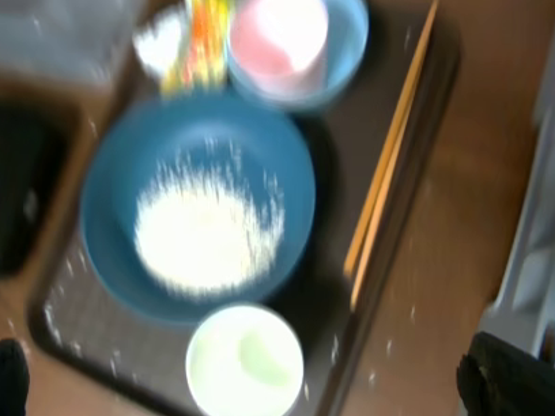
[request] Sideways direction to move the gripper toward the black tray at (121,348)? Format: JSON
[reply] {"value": "left"}
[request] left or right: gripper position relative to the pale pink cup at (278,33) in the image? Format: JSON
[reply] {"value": "left"}
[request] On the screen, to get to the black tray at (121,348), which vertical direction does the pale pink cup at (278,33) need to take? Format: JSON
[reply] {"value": "down"}
